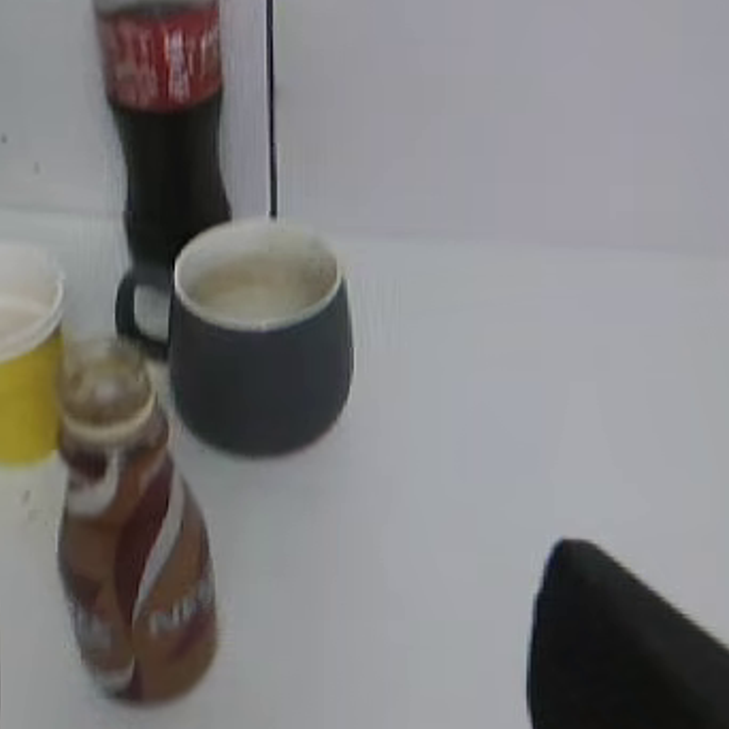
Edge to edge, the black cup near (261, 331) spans 0.081 meters.
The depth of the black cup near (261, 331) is 0.439 meters.
